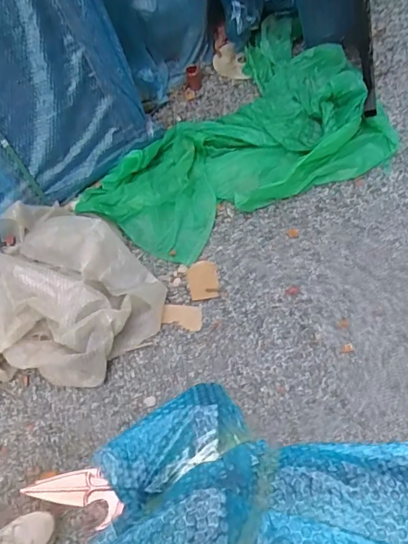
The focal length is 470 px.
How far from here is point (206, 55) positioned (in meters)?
2.18

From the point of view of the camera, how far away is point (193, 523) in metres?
0.42

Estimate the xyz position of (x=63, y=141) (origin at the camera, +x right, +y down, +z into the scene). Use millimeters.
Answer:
(-439, -407, 1483)

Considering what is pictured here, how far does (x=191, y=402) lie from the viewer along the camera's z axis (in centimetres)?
58.2

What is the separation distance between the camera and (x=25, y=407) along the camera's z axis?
1241mm

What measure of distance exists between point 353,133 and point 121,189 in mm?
835

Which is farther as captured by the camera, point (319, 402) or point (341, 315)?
point (341, 315)

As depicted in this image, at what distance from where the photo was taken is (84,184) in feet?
5.16

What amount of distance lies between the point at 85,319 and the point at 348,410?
0.72 m

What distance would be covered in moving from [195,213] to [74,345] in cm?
58.2

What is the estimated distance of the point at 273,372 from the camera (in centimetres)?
126.8

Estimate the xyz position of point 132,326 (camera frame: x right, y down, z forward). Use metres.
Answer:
(-0.199, 0.151, 1.302)

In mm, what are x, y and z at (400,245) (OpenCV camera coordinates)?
(624, -83, 1482)

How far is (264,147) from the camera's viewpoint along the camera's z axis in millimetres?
1631

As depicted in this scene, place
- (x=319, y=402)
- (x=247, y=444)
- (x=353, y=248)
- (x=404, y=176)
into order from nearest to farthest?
(x=247, y=444) < (x=319, y=402) < (x=353, y=248) < (x=404, y=176)

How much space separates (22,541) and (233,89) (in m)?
1.71

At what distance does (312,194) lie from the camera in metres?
1.60

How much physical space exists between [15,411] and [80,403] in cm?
17.2

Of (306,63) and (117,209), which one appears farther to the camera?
(306,63)

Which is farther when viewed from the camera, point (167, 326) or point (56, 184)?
point (56, 184)

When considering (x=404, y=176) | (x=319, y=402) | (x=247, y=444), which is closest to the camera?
(x=247, y=444)

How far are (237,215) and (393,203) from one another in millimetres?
534

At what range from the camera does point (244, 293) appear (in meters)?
1.39
